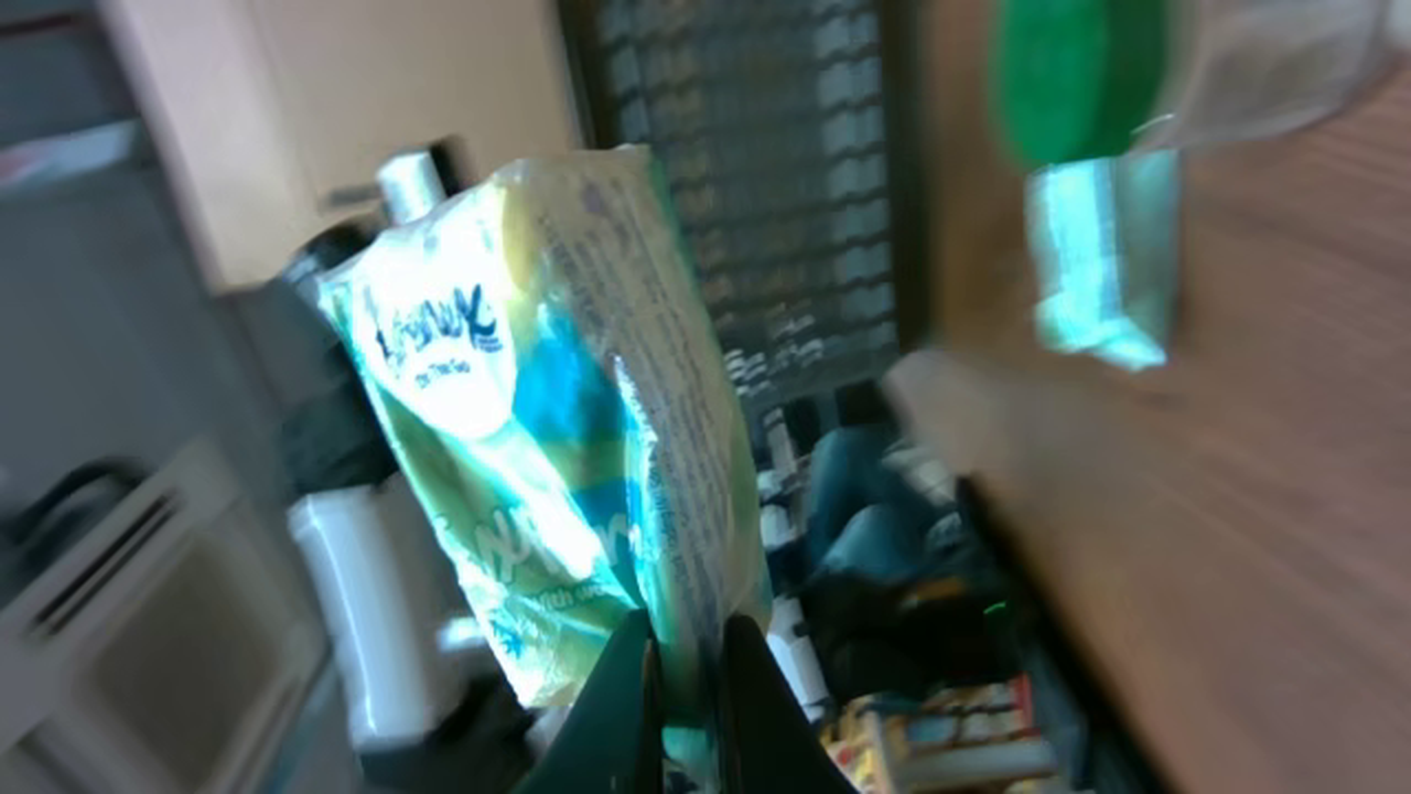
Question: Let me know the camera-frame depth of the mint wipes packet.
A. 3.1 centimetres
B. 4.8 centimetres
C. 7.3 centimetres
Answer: C

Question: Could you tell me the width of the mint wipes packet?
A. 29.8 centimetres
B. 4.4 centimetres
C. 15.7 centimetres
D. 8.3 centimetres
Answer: B

